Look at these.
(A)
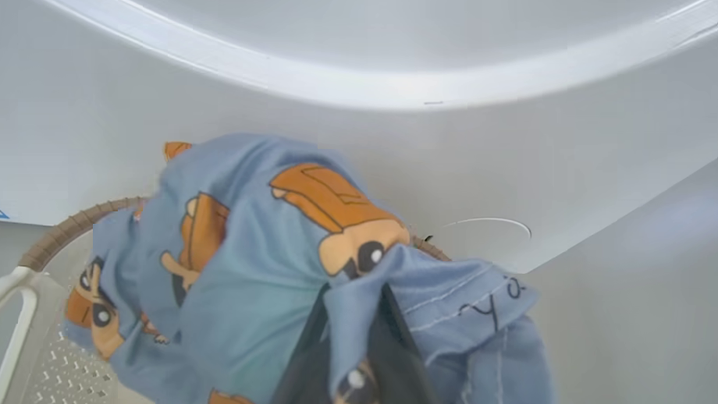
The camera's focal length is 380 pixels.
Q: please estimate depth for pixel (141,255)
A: 0.107 m
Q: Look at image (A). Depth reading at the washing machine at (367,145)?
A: 0.243 m
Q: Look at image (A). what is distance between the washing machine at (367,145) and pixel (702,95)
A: 0.193 m
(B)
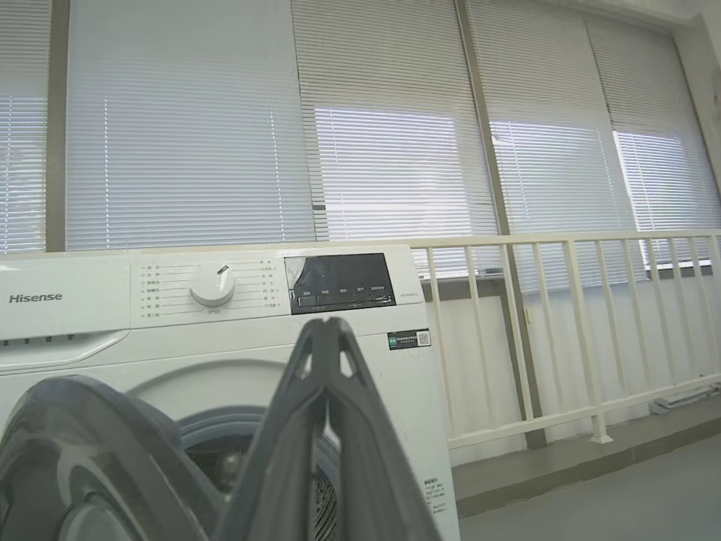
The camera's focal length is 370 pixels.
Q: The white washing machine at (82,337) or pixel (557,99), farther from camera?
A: pixel (557,99)
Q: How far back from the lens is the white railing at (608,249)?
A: 1.780 m
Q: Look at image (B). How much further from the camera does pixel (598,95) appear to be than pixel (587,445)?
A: 0.473 m
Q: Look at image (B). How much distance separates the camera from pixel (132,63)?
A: 1.302 m
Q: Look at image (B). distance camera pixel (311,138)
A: 1.509 m
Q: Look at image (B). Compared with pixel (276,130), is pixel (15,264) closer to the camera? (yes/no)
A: yes
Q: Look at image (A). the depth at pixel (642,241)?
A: 0.554 m
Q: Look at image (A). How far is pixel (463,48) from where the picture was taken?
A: 0.204 m
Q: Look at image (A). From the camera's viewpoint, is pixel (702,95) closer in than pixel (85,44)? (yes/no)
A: no
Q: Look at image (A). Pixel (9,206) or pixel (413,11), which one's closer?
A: pixel (413,11)
